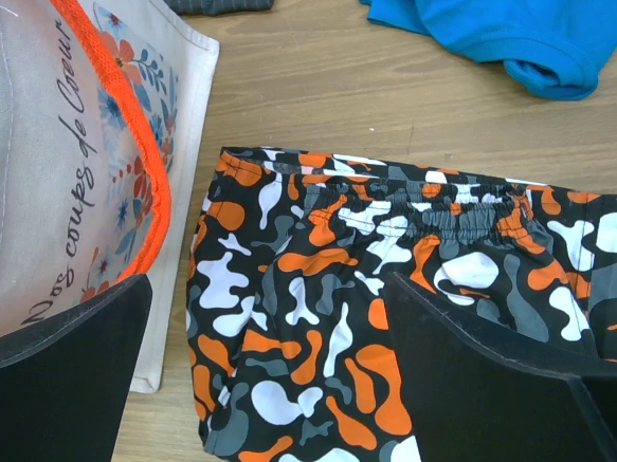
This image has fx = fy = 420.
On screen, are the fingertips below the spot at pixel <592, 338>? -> no
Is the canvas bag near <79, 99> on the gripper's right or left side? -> left
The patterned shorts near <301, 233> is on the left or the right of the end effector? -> right
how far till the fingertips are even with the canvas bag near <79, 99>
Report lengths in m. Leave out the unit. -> 0.117
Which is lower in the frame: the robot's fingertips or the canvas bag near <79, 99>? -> the robot's fingertips
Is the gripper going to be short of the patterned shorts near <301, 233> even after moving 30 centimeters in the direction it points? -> no
